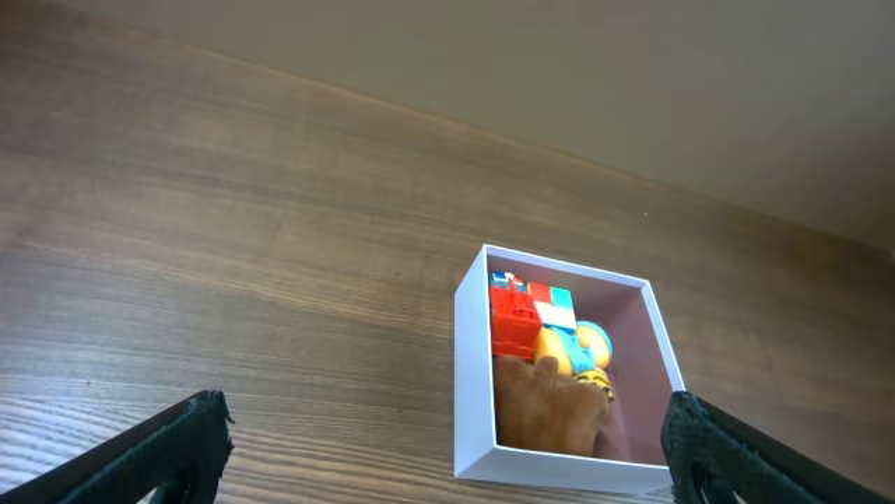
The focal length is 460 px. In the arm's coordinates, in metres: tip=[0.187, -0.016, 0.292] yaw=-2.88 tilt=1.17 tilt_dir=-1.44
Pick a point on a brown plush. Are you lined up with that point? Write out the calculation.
Brown plush: at (551, 408)
Spot straight below the gripper: below the picture
Offset right in the picture: about 0.161 m
Offset up in the picture: about 0.103 m
Picture right, in the arm's axes = (cos(yaw), sin(yaw)) = (cos(-2.88), sin(-2.88)) = (-0.966, -0.259)
Picture up, in the arm's axes = (-sin(yaw), cos(yaw)) = (0.259, -0.966)
Move = offset right * picture right + offset up * picture up = 0.161 * (-0.966, -0.259) + 0.103 * (0.259, -0.966) = (-0.129, -0.141) m
Target = tip + move = (0.187, -0.016) + (-0.129, -0.141) = (0.058, -0.157) m
Distance to move = sqrt((-0.129)^2 + (-0.141)^2) = 0.191 m
Lined up (within 0.02 m)? 0.191 >= 0.02, so no
